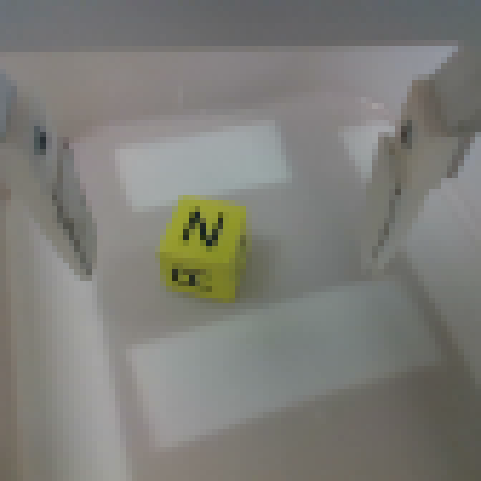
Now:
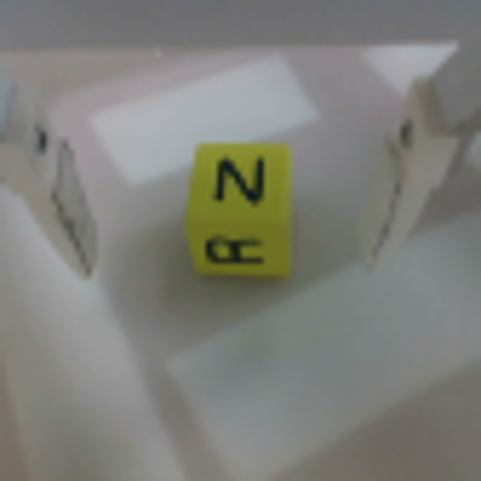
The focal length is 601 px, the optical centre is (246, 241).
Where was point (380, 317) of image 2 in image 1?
[290, 344]
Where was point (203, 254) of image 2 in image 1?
[168, 278]
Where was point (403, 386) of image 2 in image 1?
[293, 396]
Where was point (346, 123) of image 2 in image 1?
[307, 187]
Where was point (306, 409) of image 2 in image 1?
[220, 401]
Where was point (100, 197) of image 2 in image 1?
[106, 218]
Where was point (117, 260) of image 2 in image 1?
[109, 269]
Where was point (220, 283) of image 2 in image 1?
[181, 299]
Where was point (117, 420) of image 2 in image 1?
[86, 387]
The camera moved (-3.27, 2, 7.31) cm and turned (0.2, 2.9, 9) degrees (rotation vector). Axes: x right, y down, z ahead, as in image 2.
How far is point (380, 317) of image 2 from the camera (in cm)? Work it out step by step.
In image 1: (290, 344)
Lens distortion: small
Corrected for the turn = (290, 344) rotated by (-0.2, -2.9, -9) degrees = (275, 340)
Shift in x = 275 − 380 = -105 px
Pixels from centre = 275 − 246 = 29 px
Depth = (focal length × move right − pixels from centre × move ahead) / shift = (601 × (-3.27) − 29 × 7.31) / (-105) = (-1965.27 − 211.99) / (-105) = -2177.26 / (-105) = 20.7 cm
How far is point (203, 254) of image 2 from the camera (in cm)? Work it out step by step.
In image 1: (168, 278)
Lens distortion: small
Corrected for the turn = (168, 278) rotated by (-0.2, -2.9, -9) degrees = (144, 295)
Shift in x = 144 − 203 = -59 px
Pixels from centre = 144 − 246 = -102 px
Depth = (focal length × move right − pixels from centre × move ahead) / shift = (601 × (-3.27) − (-102) × 7.31) / (-59) = (-1965.27 − (-745.62)) / (-59) = -1219.65 / (-59) = 20.7 cm
